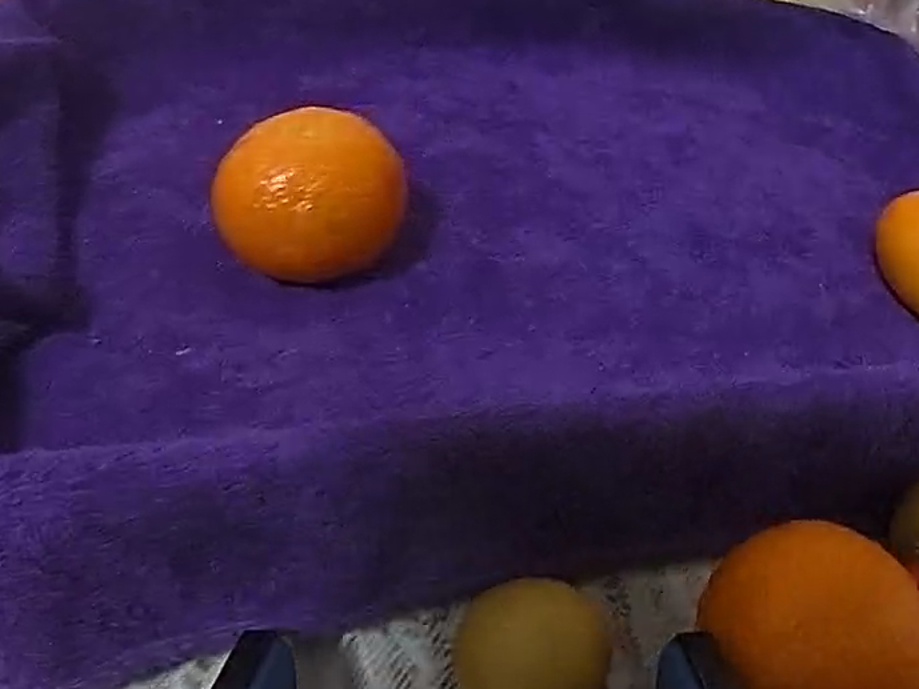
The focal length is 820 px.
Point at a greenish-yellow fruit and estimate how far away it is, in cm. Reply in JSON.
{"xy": [532, 664], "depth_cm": 11.1}
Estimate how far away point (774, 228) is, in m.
0.22
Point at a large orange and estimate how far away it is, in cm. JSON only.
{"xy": [819, 651], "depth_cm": 9.9}
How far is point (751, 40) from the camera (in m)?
0.28
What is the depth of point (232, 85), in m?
0.23
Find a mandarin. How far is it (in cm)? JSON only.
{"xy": [308, 193], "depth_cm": 15.8}
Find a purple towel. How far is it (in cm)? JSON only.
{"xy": [492, 344], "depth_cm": 17.1}
